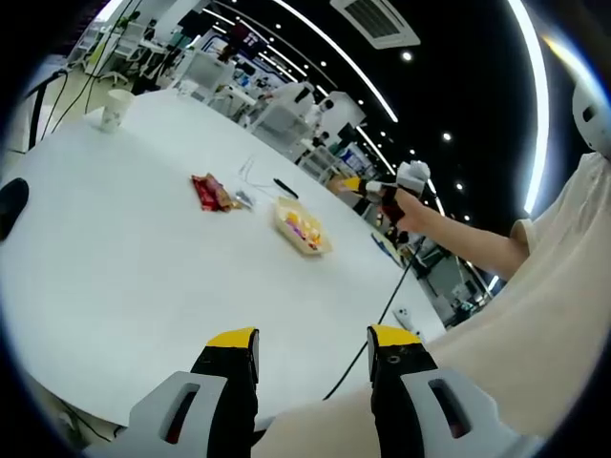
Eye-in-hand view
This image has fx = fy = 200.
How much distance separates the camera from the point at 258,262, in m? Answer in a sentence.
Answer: The point at 258,262 lies at roughly 0.365 m from the camera.
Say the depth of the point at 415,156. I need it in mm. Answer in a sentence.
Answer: In camera coordinates, the point at 415,156 has a depth of 4630 mm.
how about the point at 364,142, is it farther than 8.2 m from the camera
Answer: no
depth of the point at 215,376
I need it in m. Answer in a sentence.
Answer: The camera is separated from the point at 215,376 by 0.058 m.
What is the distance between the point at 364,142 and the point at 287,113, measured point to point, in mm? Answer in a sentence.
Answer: Going straight from the point at 364,142 to the point at 287,113 covers 4215 mm.
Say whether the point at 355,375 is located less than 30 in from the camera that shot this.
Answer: yes
